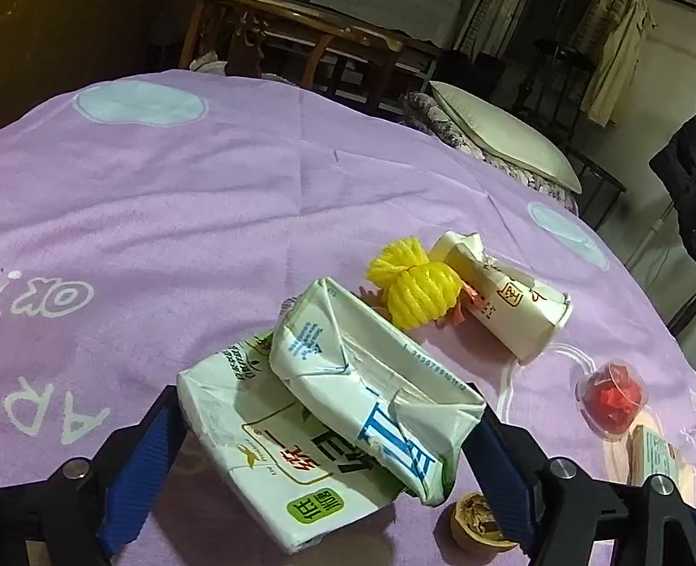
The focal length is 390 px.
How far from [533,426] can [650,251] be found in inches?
66.26

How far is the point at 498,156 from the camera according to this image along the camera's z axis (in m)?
1.191

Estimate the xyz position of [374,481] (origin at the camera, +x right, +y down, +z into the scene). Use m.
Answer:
(0.007, 0.049, 0.087)

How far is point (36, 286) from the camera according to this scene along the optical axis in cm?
13.5

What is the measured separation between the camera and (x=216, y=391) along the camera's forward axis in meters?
0.095

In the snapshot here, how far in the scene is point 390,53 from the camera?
1572mm

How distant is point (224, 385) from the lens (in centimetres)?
9.7

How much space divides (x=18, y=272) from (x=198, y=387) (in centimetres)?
12.8

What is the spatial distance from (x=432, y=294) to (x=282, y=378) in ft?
0.374

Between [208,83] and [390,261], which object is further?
[208,83]

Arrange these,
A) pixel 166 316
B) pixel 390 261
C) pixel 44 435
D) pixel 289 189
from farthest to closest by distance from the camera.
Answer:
pixel 289 189, pixel 390 261, pixel 166 316, pixel 44 435

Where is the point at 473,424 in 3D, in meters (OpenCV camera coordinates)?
(0.033, 0.037, 0.094)

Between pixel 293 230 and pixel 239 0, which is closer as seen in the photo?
pixel 293 230

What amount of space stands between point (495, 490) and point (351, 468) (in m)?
0.037

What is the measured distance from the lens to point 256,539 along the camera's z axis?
104mm

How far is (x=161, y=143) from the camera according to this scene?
285mm

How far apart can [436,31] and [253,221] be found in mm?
3361

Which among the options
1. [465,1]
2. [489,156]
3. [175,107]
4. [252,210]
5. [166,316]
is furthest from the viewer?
[465,1]

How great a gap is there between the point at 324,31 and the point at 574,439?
1.008 meters

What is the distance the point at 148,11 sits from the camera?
0.807 meters

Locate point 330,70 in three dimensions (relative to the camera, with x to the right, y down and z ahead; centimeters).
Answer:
(-10.5, -153.2, 249.5)

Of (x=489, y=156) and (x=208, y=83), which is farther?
(x=489, y=156)

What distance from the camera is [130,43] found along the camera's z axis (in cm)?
75.1
